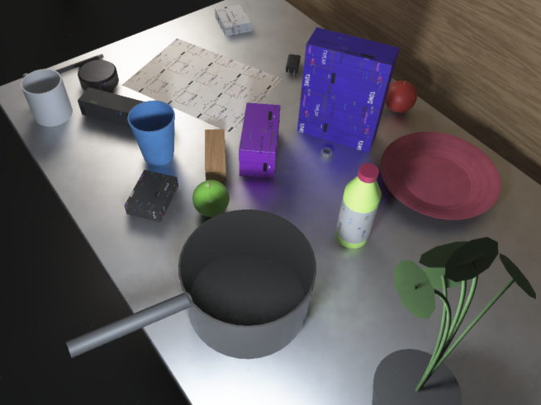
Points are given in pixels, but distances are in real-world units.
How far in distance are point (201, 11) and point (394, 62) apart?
0.642 metres

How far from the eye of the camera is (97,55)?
1226 millimetres

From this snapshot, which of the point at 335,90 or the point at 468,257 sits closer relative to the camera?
the point at 468,257

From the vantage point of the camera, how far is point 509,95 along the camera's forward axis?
3.594 feet

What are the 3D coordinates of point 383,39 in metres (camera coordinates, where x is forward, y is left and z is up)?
(1.305, -0.275, 0.398)

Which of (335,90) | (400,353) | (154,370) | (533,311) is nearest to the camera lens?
(400,353)

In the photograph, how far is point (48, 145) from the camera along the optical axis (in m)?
1.055

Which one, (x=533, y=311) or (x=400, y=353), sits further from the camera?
(x=533, y=311)

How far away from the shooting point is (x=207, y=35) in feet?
4.283

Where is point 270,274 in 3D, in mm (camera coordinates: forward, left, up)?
(883, 0, -120)

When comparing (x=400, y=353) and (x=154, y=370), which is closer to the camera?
(x=400, y=353)

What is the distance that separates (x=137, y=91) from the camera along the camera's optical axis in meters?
1.165

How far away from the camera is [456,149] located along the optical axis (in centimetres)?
106.6

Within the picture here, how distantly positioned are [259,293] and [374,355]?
0.660 feet

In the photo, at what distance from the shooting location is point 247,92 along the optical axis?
117.4 cm

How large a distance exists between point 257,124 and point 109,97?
328 mm

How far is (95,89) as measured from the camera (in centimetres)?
110.4

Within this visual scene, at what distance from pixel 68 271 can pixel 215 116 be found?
30.11 inches

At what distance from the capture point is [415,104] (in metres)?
1.167

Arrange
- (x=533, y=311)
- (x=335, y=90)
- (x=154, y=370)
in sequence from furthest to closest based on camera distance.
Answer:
(x=154, y=370)
(x=335, y=90)
(x=533, y=311)

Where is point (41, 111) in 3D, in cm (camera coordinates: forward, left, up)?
(105.7, 46.5, 18.5)

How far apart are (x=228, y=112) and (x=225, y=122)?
3.1 centimetres

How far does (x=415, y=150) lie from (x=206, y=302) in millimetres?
520
